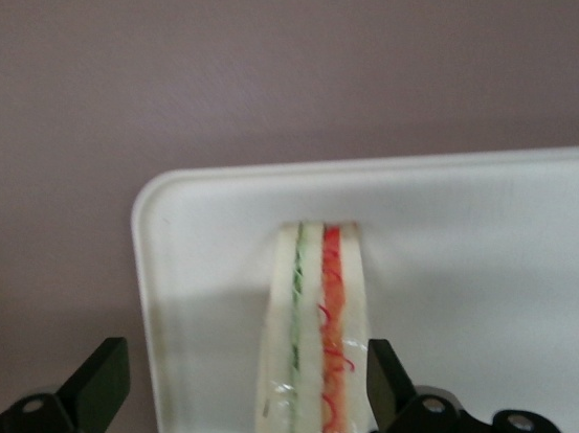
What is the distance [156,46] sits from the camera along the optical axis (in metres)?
0.245

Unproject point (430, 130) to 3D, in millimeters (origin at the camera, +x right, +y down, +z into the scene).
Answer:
(86, -53, 248)

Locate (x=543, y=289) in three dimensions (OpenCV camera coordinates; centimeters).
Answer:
(16.3, 4.7, 26.2)

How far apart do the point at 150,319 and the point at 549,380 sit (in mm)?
267

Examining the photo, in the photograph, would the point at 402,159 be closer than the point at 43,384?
Yes

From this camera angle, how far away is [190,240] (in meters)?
0.261

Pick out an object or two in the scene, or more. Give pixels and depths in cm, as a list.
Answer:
- sandwich (315,346): 18.7 cm
- cream tray (466,272): 26.2 cm

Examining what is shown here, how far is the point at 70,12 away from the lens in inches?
9.56

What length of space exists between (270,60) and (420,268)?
160 millimetres

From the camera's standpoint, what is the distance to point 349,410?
7.07 inches

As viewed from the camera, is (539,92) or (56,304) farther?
(56,304)

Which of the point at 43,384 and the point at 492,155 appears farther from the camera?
the point at 43,384

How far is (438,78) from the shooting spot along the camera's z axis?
243 millimetres

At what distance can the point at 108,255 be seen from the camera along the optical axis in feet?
0.877

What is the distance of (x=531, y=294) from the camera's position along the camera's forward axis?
0.863ft

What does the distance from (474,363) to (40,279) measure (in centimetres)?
29.8

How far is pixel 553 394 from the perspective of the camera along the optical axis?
0.898 ft

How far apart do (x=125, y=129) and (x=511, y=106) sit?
0.237 meters
